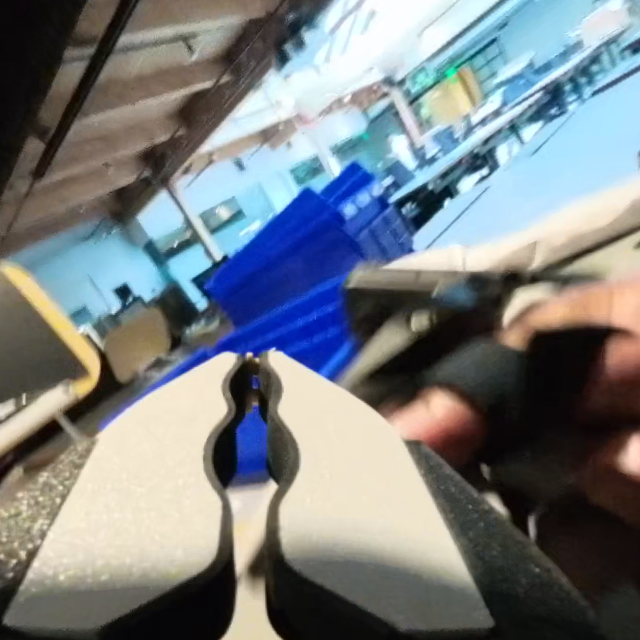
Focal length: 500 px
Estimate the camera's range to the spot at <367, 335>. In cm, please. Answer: 26.4
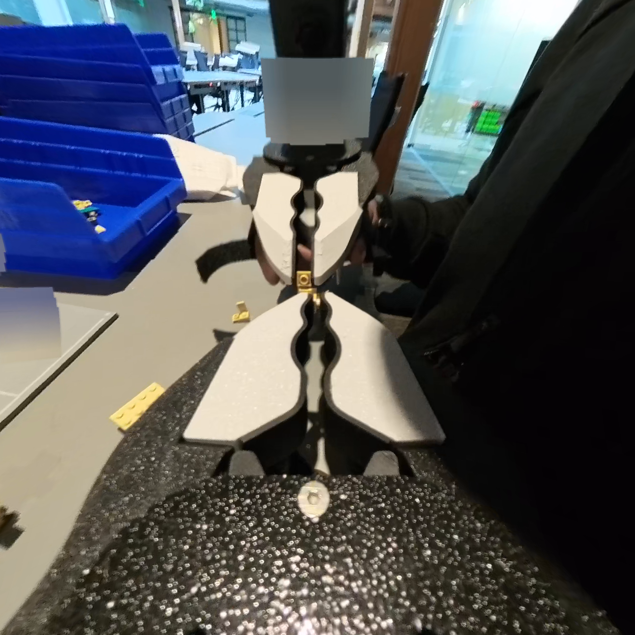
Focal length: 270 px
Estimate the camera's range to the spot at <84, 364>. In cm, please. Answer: 21.6
